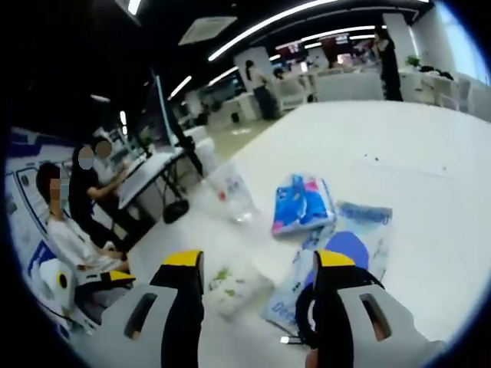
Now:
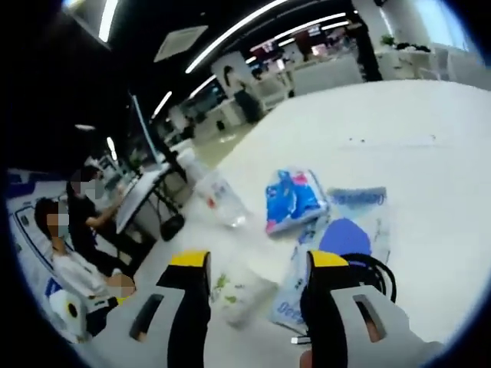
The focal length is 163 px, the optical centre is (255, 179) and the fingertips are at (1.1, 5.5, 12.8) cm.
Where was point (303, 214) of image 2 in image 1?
[311, 221]
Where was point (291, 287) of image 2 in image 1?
[289, 289]
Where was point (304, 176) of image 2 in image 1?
[316, 184]
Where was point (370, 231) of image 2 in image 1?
[370, 248]
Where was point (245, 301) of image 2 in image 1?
[243, 296]
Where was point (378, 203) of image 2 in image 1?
[383, 223]
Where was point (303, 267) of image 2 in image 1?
[304, 271]
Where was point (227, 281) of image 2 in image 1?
[229, 275]
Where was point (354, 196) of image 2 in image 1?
[362, 212]
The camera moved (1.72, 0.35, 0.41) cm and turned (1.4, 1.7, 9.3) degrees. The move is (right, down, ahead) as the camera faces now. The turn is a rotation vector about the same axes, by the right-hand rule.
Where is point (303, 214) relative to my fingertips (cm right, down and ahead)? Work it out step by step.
Same point in image 1: (311, 221)
Lens distortion: small
Corrected for the turn = (311, 221) rotated by (-1.4, -1.7, -9.3) degrees = (312, 216)
Shift in x = 312 - 303 = 9 px, too small to triangulate
Depth by eye ≈ 23.4 cm
Right of the camera ≈ 7.4 cm
Down from the camera ≈ 5.4 cm
From the fingertips = (right, down, depth) - fingertips = (7.4, 5.4, 23.4) - (1.1, 5.5, 12.8) = (6.3, -0.1, 10.6) cm
Would closing now pinch that exact spot? no
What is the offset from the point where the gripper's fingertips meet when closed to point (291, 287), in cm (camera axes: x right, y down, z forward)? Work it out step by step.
Same point in image 1: (289, 289)
Lens distortion: too large to triangulate
Depth by eye ≈ 16.8 cm
Right of the camera ≈ 4.6 cm
Down from the camera ≈ 13.7 cm
From the fingertips = (right, down, depth) - fingertips = (4.6, 13.7, 16.8) - (1.1, 5.5, 12.8) = (3.5, 8.2, 4.0) cm
Would closing now pinch that exact spot? no
